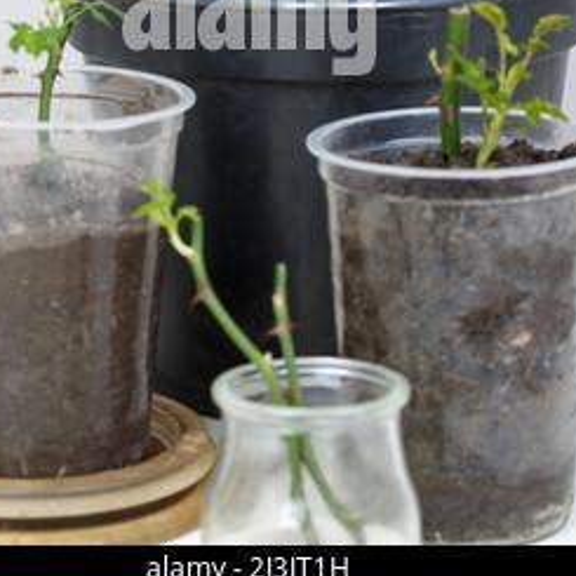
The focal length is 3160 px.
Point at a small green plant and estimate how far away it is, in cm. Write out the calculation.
Pixel: (252, 353)
Opposite edges: (158, 184), (356, 541)
Size in the image = sqrt((356 - 158)**2 + (541 - 184)**2) = 408 px
Actual size ~ 12.6 cm
Depth = focal length * actual size / size in the image = 3160 * 12.6 / 408 = 97.6 cm
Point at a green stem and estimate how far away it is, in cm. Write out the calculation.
Pixel: (297, 400)
Opposite edges: (278, 264), (358, 544)
Size in the image = sqrt((358 - 278)**2 + (544 - 264)**2) = 291 px
Actual size ~ 8.6 cm
Depth = focal length * actual size / size in the image = 3160 * 8.6 / 291 = 93.4 cm
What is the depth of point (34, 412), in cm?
104.2
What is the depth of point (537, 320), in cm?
100.1
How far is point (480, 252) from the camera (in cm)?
99.2
